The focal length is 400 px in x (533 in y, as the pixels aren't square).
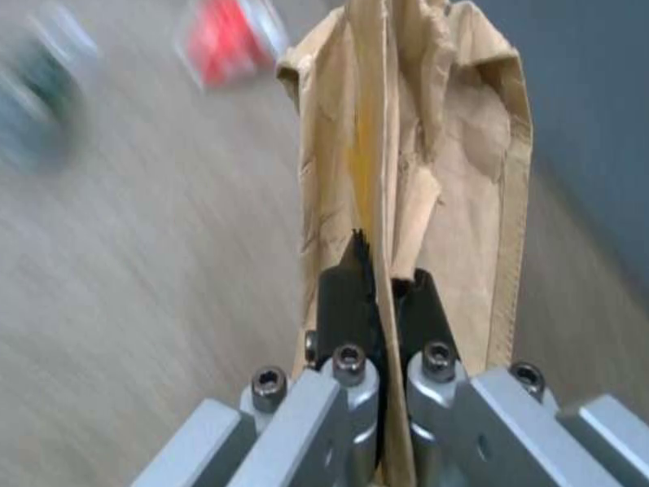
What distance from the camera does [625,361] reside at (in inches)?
10.85

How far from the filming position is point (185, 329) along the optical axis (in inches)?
10.77

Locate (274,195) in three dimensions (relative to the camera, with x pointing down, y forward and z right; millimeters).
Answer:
(-32, 352, -43)

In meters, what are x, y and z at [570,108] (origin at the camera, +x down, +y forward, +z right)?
(-0.083, 0.320, 0.201)

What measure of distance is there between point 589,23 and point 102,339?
15.17 inches

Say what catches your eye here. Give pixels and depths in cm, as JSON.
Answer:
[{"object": "crumpled brown paper bag", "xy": [421, 163], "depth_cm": 15.2}]

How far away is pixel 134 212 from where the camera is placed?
0.332m

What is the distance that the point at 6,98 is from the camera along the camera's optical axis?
33.6cm

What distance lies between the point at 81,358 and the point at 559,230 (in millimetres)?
384

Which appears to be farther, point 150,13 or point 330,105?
point 150,13

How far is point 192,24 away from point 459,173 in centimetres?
46.5

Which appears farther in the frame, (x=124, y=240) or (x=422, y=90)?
(x=124, y=240)

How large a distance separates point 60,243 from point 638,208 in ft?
1.416

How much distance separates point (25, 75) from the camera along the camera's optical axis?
0.349 meters

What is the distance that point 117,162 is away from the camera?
365 millimetres

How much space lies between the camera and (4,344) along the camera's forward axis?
260mm

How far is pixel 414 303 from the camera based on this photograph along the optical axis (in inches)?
4.47

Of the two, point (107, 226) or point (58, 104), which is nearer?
point (107, 226)
